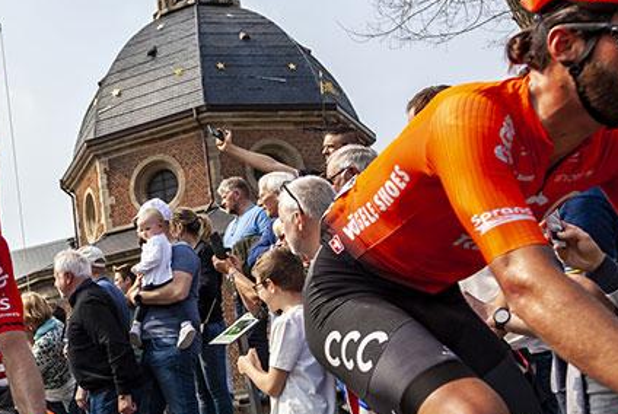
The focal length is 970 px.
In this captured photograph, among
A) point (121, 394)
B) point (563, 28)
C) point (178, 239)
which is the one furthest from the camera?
point (178, 239)

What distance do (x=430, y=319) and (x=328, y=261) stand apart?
14.6 inches

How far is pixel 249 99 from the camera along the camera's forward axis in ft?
140

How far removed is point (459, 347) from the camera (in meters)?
2.95

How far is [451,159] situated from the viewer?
8.15 feet

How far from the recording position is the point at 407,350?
2.63m

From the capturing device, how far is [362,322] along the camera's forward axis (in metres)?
2.82

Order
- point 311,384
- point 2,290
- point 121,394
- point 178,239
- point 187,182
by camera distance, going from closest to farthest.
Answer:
point 2,290
point 311,384
point 121,394
point 178,239
point 187,182

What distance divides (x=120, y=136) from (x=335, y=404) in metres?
37.6

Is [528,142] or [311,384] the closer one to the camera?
[528,142]

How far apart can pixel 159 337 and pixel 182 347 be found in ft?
0.80

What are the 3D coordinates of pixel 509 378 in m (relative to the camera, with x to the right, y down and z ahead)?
(0.57, 0.50, 2.89)

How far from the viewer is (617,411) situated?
12.0 feet

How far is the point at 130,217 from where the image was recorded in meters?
41.1

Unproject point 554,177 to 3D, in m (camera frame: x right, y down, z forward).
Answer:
(0.66, -0.07, 2.82)

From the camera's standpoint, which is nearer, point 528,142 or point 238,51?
point 528,142

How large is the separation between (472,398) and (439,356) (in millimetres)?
223

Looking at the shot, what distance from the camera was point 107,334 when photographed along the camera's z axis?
7328 mm

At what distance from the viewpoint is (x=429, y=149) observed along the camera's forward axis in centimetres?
263

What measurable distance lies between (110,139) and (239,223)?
34.5 meters

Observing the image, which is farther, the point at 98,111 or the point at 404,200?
the point at 98,111

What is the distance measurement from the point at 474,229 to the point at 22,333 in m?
2.70

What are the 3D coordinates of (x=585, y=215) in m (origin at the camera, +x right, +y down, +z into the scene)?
(1.06, 0.04, 4.02)
